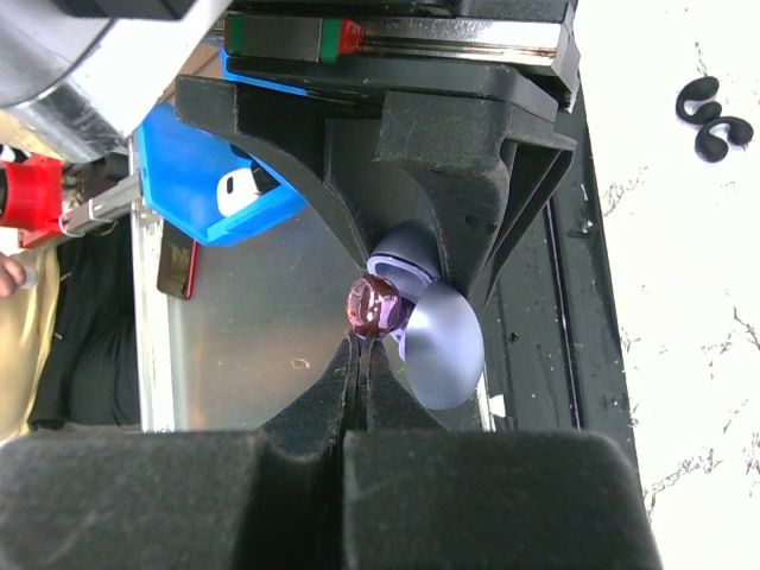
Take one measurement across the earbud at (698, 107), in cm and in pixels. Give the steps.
Actual size ≈ 2.6 cm
Opposite edges: (695, 79), (700, 123)
Apparent size = √((700 − 695)² + (123 − 79)²) = 44 px
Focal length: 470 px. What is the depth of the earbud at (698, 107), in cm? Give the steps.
Depth = focal length × actual size / apparent size = 470 × 2.6 / 44 = 27.8 cm
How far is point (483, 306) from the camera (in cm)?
16.9
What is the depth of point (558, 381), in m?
0.325
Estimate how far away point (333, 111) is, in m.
0.125
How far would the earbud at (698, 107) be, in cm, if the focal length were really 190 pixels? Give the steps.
Depth = focal length × actual size / apparent size = 190 × 2.6 / 44 = 11.2 cm
